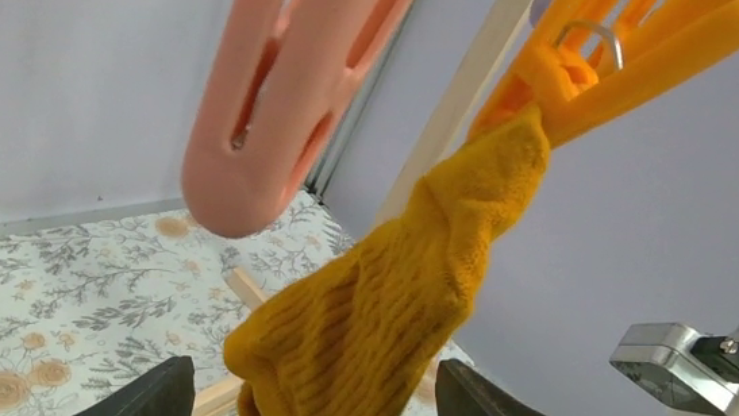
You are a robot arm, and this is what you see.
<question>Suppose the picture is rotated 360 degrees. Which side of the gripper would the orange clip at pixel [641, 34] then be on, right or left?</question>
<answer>right</answer>
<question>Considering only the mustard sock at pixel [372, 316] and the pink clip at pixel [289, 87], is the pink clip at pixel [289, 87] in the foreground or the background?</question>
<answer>the foreground</answer>
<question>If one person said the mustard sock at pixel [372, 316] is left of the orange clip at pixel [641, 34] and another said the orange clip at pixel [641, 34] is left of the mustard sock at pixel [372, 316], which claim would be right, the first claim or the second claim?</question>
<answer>the first claim</answer>
